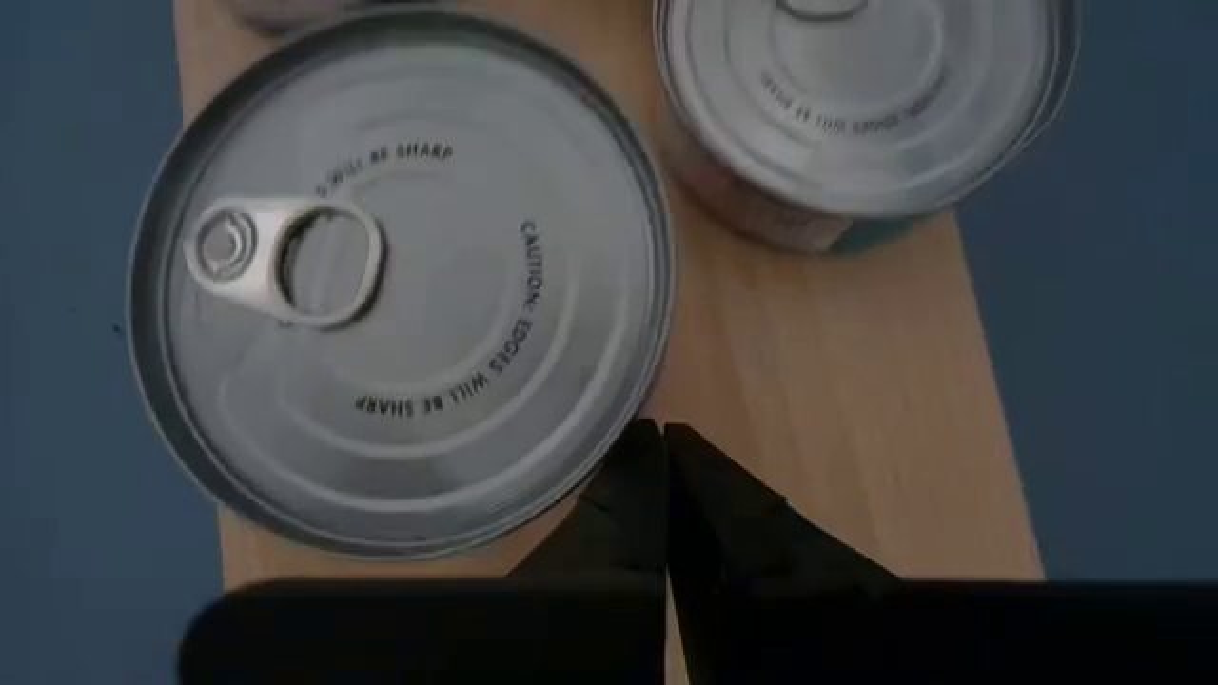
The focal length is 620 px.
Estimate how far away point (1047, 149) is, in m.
0.201
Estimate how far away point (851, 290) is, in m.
0.151
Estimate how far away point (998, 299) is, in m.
0.196
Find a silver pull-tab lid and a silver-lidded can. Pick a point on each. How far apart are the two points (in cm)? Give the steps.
Silver pull-tab lid: at (238, 236), depth ≈ 9.5 cm
Silver-lidded can: at (400, 297), depth ≈ 9.5 cm
Offset in the image plane ≈ 2.7 cm
Depth offset = 9.5 − 9.5 = 0.0 cm
Total distance = √(offset in the image plane² + depth offset²) = √(2.7² + 0.0²) = 2.7 cm
